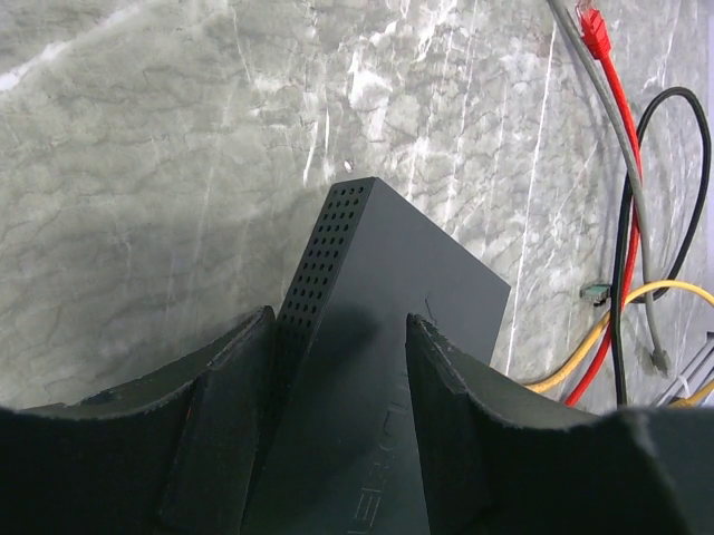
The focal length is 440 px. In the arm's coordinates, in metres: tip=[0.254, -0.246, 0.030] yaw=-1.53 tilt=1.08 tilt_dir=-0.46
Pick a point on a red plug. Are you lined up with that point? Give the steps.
Red plug: at (596, 38)
Spot straight below the gripper: (338, 322)
Error right in the picture ≈ 0.198 m
Error up in the picture ≈ 0.166 m
Picture right, in the arm's axes = (cos(yaw), sin(yaw)) = (cos(-1.53), sin(-1.53)) = (0.041, -0.999)
Picture up, in the arm's axes = (-sin(yaw), cos(yaw)) = (0.999, 0.041)
Move = error right × picture right + error up × picture up = 0.198 × (0.041, -0.999) + 0.166 × (0.999, 0.041) = (0.174, -0.191) m
Target = tip + move = (0.254, -0.246) + (0.174, -0.191) = (0.428, -0.437) m
Distance to move = √(0.174² + (-0.191)²) = 0.258 m
Lined up (within 0.02 m)? 0.258 ≥ 0.02, so no
